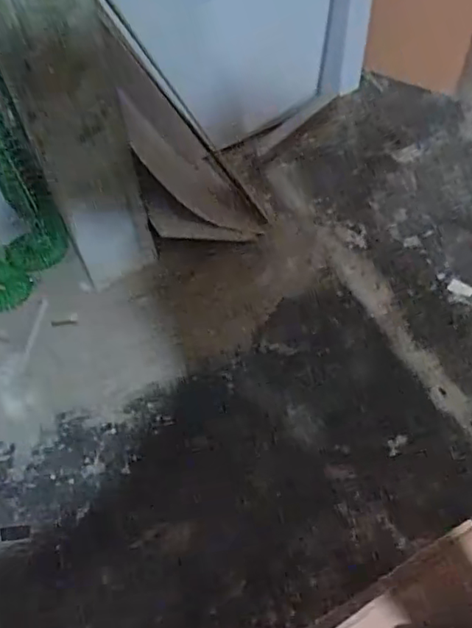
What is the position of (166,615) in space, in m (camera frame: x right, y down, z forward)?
(-0.141, 0.610, 1.192)

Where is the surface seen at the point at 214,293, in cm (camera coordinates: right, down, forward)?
(-5.7, -5.7, 159.0)

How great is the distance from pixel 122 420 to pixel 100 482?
153 mm

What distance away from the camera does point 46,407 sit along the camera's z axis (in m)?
1.446

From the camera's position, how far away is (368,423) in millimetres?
1420

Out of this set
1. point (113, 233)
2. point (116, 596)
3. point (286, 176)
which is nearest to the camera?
point (116, 596)

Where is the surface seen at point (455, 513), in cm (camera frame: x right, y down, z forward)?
(47.7, 43.4, 128.3)

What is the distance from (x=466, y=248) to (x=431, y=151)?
0.397 metres

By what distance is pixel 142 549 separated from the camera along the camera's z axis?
1258mm

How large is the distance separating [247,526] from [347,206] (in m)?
0.978

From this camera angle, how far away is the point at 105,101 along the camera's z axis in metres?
1.233

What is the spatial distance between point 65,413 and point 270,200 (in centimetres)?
83.8

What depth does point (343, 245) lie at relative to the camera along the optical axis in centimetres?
172.3

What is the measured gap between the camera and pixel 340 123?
193.9cm

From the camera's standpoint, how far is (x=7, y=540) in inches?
49.77

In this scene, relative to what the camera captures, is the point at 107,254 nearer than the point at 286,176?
Yes

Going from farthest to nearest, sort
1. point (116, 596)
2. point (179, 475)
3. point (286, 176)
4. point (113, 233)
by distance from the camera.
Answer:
point (286, 176)
point (113, 233)
point (179, 475)
point (116, 596)

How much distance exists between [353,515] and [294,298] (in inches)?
22.91

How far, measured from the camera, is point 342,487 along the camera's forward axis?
133.9cm

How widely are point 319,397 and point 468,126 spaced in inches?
43.74

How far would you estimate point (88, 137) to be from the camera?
128.5 cm

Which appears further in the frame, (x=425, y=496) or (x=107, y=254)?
(x=107, y=254)

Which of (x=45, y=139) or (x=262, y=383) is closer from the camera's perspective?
(x=45, y=139)
